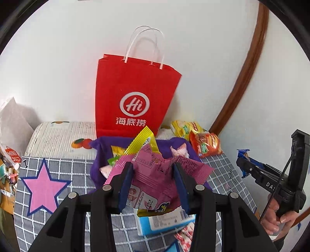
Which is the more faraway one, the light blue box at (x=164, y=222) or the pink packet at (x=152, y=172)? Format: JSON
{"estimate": "light blue box"}
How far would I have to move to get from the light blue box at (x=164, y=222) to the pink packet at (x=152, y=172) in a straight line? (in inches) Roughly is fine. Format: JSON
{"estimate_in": 7}
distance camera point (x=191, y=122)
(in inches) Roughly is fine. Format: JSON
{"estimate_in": 22}
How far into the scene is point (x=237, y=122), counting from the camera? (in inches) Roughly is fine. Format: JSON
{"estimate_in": 23}
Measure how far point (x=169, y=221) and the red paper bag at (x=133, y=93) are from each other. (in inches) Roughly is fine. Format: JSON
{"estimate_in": 13}
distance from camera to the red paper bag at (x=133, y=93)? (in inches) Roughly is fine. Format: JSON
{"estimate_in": 12}
